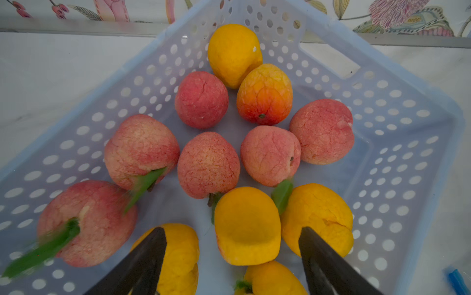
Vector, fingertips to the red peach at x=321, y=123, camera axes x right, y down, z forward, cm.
(8.4, -6.9, 6.3)

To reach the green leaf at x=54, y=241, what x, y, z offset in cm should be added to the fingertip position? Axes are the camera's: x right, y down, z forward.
(-12.6, 1.4, 2.1)

